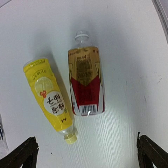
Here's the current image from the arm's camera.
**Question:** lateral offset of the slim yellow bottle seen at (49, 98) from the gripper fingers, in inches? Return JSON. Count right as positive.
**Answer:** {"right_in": -3.1}

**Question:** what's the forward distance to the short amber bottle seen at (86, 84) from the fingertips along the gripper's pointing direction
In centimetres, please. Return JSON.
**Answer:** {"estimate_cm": 14.3}

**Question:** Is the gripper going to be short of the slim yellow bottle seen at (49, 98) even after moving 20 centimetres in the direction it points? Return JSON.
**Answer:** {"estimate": false}

